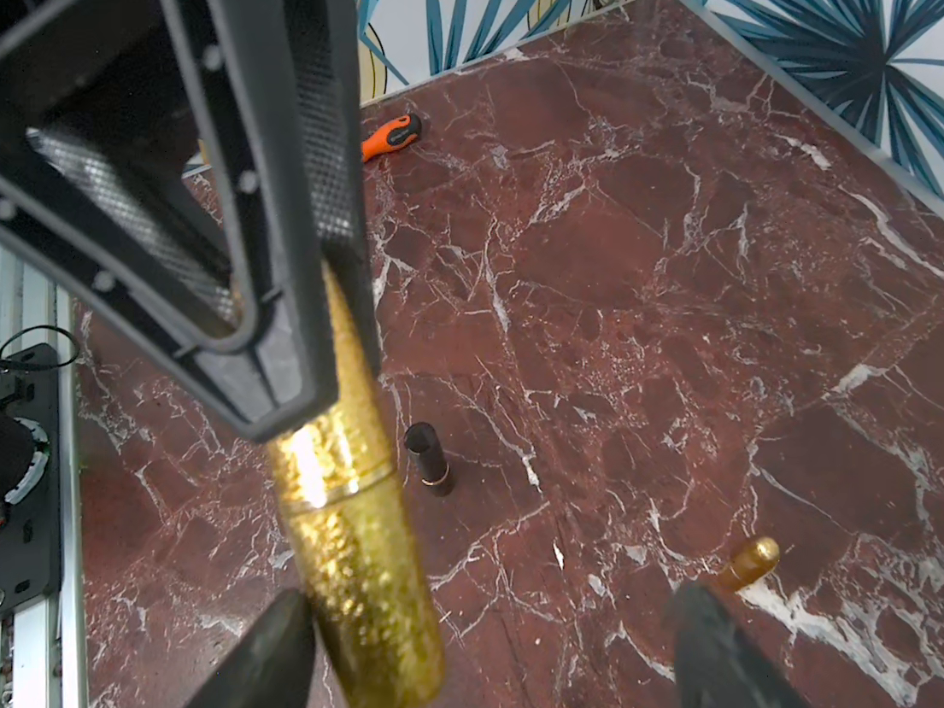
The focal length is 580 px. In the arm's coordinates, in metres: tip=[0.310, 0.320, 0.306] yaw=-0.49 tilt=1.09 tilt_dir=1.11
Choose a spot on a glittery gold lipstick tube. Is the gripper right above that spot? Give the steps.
Glittery gold lipstick tube: pixel (335, 457)
Spot straight below the gripper: (513, 705)
Gap right in the image ≈ -0.023 m
Gap up in the image ≈ 0.017 m
Image right, in the arm's axes = (cos(yaw), sin(yaw)) = (cos(-0.49), sin(-0.49)) = (0.882, -0.471)
Image up, in the arm's axes = (-sin(yaw), cos(yaw)) = (0.471, 0.882)
Move = gap right * image right + gap up * image up = -0.023 * (0.882, -0.471) + 0.017 * (0.471, 0.882) = (-0.012, 0.026) m
Goal = tip + move = (0.310, 0.320) + (-0.012, 0.026) = (0.298, 0.346) m
Distance to move = sqrt((-0.012)^2 + 0.026^2) = 0.029 m
Lined up (within 0.02 m)? 0.029 >= 0.02, so no
